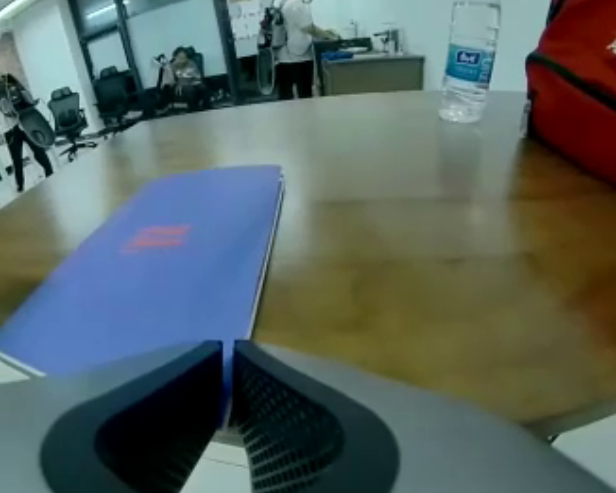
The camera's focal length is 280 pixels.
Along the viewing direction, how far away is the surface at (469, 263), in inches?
6.5 inches.
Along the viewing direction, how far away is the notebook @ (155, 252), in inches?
6.5 inches.
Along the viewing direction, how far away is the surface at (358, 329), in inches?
5.3 inches.
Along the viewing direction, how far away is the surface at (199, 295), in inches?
5.7 inches.
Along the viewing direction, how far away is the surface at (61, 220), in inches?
8.4 inches.
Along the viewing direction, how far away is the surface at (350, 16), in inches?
96.6 inches.
